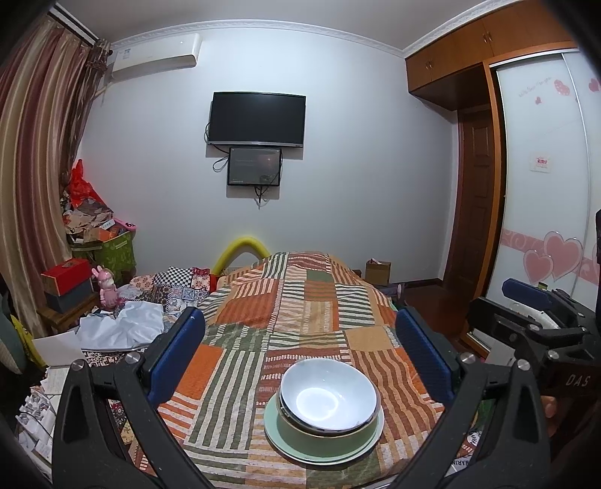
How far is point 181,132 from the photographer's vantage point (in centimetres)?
148.4

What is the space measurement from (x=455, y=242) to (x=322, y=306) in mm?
2082

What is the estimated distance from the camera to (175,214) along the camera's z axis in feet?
5.338

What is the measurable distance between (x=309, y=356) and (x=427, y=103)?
255.7 cm

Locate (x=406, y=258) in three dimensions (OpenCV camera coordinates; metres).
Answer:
(1.073, 0.161, 2.181)

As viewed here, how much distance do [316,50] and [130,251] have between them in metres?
2.328

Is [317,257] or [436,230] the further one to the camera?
[436,230]

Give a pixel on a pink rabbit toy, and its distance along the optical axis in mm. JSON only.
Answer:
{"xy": [107, 288], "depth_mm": 794}

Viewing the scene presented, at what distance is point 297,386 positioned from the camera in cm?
31.0

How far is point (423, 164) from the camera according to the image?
6.475 feet

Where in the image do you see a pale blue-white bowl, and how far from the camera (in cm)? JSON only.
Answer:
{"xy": [328, 393], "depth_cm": 31.7}

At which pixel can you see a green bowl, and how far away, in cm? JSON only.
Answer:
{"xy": [361, 433], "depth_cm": 22.3}

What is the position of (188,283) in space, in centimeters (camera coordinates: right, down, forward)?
(-59.2, 21.0, 110.3)

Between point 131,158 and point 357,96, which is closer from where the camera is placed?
point 131,158

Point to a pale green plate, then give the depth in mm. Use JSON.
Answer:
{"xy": [280, 438], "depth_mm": 246}

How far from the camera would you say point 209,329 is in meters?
0.572

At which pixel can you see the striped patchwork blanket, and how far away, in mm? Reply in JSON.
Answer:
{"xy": [301, 309], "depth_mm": 726}

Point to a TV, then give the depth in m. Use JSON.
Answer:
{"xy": [257, 119], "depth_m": 1.526}

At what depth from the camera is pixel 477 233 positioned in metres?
1.776

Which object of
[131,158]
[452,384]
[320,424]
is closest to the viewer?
[452,384]

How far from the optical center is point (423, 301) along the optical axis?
78.55 inches

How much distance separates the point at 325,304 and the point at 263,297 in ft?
0.686

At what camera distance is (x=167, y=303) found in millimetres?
983
